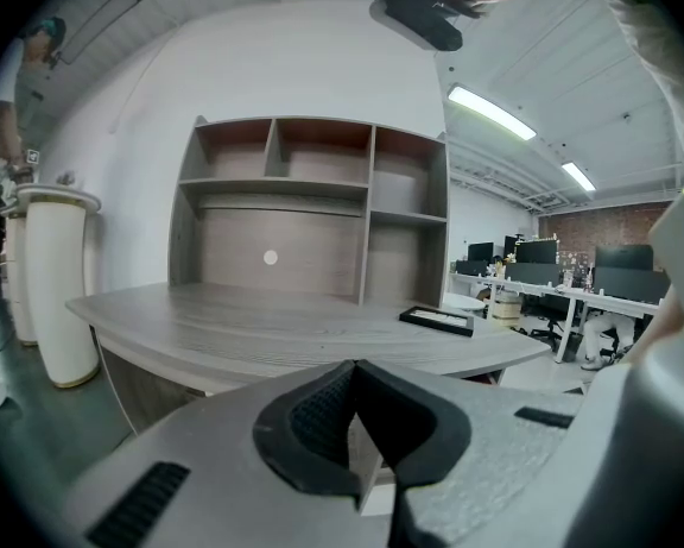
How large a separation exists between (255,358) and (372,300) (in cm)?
43.2

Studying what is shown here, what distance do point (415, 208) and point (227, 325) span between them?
0.669 meters

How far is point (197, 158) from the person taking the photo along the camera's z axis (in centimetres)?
48.6

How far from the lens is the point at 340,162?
590 mm

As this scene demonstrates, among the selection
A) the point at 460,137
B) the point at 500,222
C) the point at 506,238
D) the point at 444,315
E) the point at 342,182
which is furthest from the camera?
the point at 500,222

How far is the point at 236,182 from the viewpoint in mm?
466

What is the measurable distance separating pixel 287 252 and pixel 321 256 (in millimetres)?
116

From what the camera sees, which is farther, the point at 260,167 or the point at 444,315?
the point at 260,167

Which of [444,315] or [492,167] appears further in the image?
[492,167]

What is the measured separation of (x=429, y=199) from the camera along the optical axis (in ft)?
1.977

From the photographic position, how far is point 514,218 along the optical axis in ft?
11.042

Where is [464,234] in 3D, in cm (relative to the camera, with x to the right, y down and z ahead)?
(266.2, -86.0, 338.8)

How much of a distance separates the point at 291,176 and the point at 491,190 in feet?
14.929

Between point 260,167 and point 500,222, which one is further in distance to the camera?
point 500,222

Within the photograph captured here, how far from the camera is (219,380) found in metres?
0.159

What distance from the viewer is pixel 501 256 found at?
11.271 ft

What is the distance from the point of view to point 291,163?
1.900 feet

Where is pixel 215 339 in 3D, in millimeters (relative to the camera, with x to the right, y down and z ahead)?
(-183, 94, 223)

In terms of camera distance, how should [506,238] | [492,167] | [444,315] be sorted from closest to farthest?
[444,315] < [492,167] < [506,238]

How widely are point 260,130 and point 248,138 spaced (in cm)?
7.9

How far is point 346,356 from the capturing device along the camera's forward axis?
223mm

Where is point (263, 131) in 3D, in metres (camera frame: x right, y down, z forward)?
(-0.275, -0.489, 0.498)

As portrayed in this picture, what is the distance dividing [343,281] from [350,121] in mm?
520
